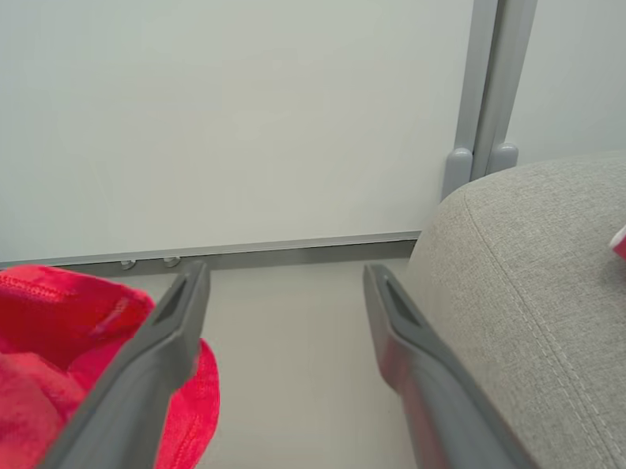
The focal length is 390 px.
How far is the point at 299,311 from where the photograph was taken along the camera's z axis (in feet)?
2.189

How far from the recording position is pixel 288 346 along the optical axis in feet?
2.006

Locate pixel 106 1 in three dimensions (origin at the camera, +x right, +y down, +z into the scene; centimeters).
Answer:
(-26.3, -29.8, 46.8)

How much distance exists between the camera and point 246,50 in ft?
1.691

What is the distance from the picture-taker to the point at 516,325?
25.2 cm

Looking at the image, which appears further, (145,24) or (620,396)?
(145,24)

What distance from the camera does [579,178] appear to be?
1.061 feet

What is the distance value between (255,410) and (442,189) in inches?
17.42

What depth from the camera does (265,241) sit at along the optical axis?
70.6cm

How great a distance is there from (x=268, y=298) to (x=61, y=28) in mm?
514

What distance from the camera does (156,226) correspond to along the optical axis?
2.221ft

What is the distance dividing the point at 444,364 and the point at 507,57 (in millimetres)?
577

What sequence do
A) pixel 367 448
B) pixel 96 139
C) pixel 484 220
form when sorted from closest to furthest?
pixel 484 220 < pixel 367 448 < pixel 96 139

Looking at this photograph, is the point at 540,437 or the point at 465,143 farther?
the point at 465,143

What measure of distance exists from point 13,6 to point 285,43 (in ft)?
1.182

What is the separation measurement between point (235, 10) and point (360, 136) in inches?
9.56

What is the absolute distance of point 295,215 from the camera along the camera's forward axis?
673 millimetres

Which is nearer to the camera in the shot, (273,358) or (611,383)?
(611,383)

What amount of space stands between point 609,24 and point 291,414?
652mm

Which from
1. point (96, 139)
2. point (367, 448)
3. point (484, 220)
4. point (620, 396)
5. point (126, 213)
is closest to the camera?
point (620, 396)

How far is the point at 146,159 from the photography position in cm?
59.9

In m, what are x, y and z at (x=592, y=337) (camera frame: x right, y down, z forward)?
(0.150, 0.056, 0.220)

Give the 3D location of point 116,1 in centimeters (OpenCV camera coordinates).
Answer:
(-24.9, -29.9, 46.9)
